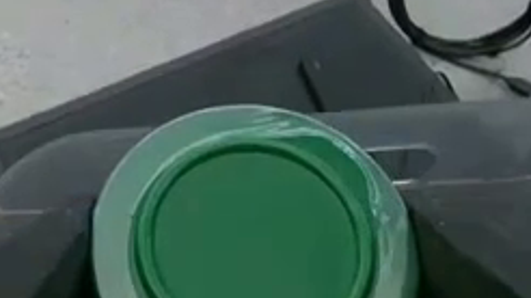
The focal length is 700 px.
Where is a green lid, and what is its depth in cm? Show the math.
Pixel: (251, 219)
Edges: (134, 250), (374, 250)
Apparent span = 374 − 134 = 240 px
Actual span ≈ 3.0 cm
Distance = focal length × actual span / apparent span = 700 × 3.0 / 240 = 8.8 cm
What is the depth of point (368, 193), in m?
0.093
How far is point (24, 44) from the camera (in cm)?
134.6
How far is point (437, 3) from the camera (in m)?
1.350
